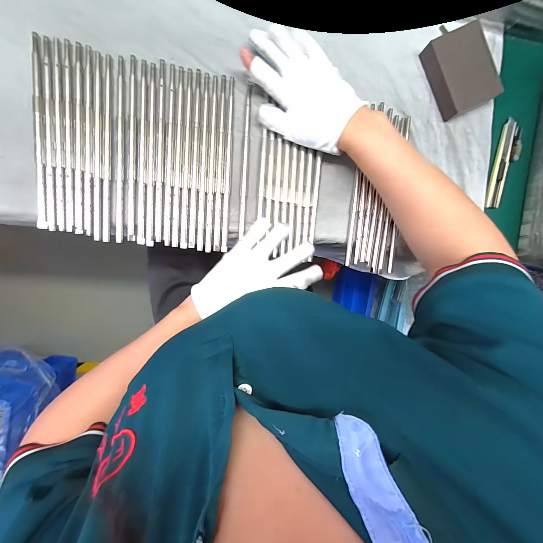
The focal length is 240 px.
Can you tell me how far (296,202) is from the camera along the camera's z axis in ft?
1.049

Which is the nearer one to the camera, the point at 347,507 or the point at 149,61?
the point at 347,507

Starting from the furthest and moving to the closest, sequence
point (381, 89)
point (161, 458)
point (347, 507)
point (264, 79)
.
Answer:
point (381, 89)
point (264, 79)
point (161, 458)
point (347, 507)

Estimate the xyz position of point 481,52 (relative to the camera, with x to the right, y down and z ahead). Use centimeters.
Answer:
(27.1, -28.3, 31.5)

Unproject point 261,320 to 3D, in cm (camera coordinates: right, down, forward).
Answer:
(-0.9, 4.5, 22.6)

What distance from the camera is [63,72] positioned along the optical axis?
27.5 cm

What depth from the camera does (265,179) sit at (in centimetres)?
31.2

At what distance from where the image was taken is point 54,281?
1.214 m

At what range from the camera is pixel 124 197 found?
295 millimetres

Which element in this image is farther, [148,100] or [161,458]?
[148,100]

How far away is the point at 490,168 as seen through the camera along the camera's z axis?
1.161ft

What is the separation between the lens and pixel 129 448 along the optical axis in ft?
0.544

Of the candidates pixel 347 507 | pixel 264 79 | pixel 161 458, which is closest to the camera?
pixel 347 507

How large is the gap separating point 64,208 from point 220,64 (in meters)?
0.253

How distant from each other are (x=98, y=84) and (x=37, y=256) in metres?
1.245

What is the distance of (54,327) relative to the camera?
1225 millimetres

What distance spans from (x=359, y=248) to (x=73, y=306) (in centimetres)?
152.3

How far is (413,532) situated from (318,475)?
0.045 m

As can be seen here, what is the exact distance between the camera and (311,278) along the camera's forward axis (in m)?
0.309

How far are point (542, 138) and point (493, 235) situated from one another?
0.243 m

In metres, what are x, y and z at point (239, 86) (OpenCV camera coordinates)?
(-0.039, -0.229, 0.303)

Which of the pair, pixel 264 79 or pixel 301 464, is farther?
pixel 264 79

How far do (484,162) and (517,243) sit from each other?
0.438ft
